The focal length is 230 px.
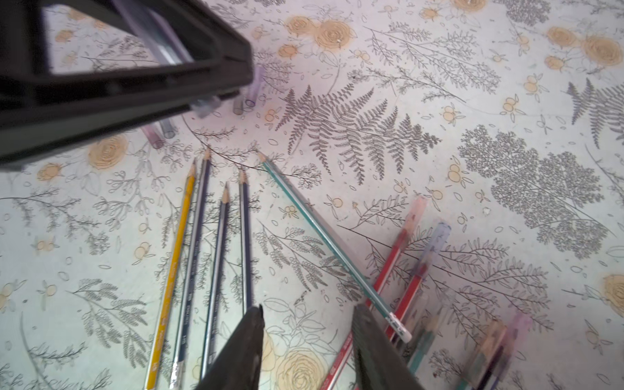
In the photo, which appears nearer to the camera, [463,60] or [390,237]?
[390,237]

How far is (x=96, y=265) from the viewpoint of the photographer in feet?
0.631

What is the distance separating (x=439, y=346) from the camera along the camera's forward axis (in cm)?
17.6

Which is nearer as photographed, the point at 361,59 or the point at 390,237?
the point at 390,237

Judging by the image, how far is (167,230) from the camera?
0.660 feet

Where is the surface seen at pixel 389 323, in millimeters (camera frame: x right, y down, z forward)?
(57, 89, 177)

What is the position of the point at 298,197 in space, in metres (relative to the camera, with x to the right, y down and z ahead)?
(-0.013, 0.001, 0.205)

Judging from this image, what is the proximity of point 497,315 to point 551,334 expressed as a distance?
0.127 feet

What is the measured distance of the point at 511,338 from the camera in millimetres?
175

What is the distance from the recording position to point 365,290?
0.183 m

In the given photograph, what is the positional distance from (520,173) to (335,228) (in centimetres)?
17.5

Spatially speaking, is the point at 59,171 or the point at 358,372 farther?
the point at 59,171

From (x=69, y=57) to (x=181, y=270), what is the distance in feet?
0.910

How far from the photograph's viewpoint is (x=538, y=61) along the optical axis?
256 mm

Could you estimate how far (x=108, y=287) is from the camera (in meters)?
0.187

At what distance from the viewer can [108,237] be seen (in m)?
0.199

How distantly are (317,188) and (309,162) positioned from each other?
0.085 feet
